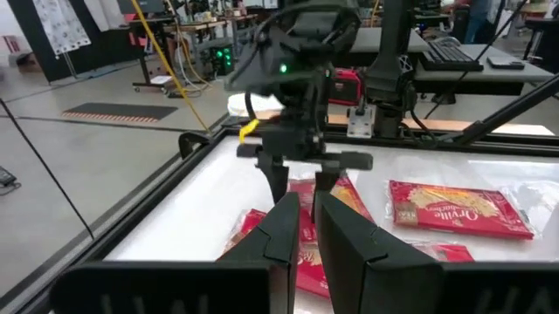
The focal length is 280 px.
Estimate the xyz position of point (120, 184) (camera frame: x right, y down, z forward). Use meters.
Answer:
(-1.208, 0.184, 2.113)

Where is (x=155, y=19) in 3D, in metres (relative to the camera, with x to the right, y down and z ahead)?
(-1.747, -1.941, 3.869)

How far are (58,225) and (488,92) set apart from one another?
2271mm

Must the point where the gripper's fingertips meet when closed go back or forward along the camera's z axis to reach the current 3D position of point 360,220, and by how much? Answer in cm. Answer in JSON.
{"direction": "back", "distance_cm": 3.0}

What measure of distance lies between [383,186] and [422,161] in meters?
0.122

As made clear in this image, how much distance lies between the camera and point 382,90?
53.0 centimetres

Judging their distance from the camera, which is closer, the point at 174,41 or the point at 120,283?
the point at 120,283

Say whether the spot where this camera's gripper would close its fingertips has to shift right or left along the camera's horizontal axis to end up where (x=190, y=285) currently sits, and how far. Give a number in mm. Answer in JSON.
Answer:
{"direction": "left", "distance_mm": 21}

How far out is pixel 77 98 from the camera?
4.187 metres

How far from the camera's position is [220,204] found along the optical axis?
1.460 feet

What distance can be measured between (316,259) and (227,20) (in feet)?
17.976

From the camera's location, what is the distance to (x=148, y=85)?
4.424 metres

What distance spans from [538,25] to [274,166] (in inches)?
209.37

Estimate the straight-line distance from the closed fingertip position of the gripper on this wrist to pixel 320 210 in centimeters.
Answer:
1.5

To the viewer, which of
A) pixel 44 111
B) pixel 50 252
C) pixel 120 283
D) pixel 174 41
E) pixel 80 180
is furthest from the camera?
pixel 174 41

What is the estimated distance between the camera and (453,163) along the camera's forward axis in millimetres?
516

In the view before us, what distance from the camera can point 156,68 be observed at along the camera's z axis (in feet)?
16.112

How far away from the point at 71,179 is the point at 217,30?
12.253 ft

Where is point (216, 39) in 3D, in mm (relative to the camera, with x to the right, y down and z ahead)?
(-1145, -2107, 4925)

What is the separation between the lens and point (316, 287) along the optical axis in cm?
28.7

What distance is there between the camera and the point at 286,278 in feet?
0.198

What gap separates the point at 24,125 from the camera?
3.305m

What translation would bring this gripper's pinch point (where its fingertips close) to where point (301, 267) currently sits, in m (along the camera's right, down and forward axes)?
(0.012, 0.098, 0.198)

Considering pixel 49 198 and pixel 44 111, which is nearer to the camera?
pixel 49 198

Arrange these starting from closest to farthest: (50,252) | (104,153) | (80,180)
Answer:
(50,252)
(80,180)
(104,153)

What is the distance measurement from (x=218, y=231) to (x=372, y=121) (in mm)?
432

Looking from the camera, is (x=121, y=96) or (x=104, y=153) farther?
(x=121, y=96)
